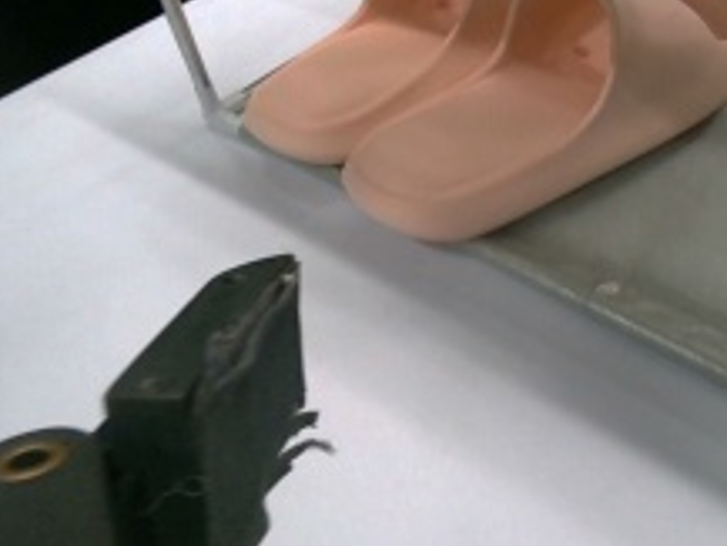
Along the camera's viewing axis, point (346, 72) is 40.0 cm out.
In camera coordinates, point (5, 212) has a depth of 44.2 cm.
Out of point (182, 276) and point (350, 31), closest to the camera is point (182, 276).
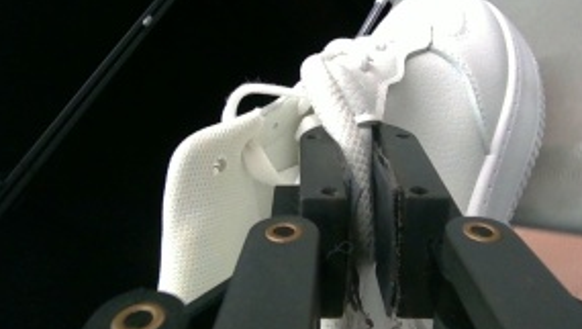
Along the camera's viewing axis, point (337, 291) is 8.3 cm out.
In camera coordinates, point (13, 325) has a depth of 101.7 cm.
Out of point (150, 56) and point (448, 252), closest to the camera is point (448, 252).
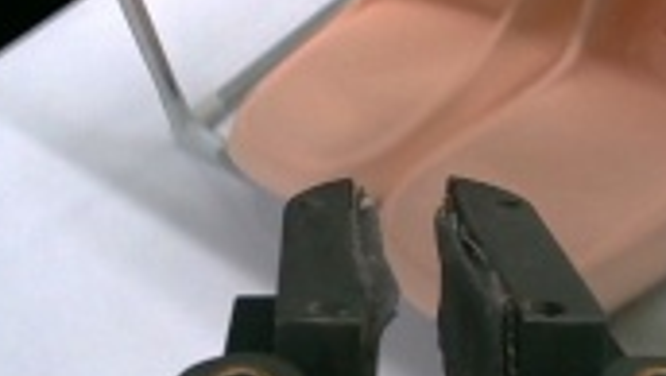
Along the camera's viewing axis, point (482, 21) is 37.8 cm out.
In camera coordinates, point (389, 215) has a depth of 30.1 cm.
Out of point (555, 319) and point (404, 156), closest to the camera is point (555, 319).
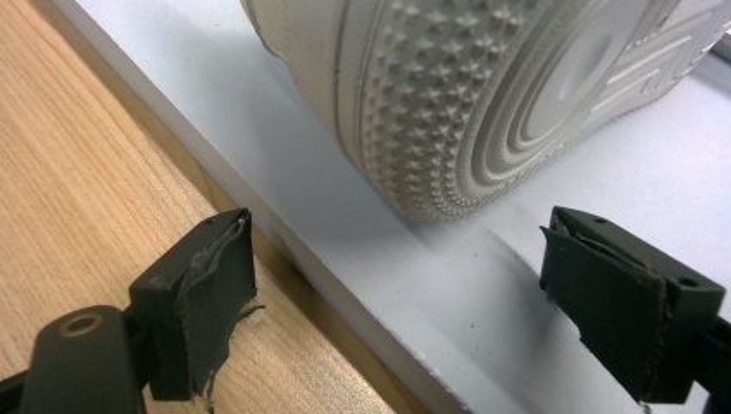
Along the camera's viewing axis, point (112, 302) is 9.8 cm out.
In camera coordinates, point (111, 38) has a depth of 12.1 cm.
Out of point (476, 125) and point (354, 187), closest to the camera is point (476, 125).
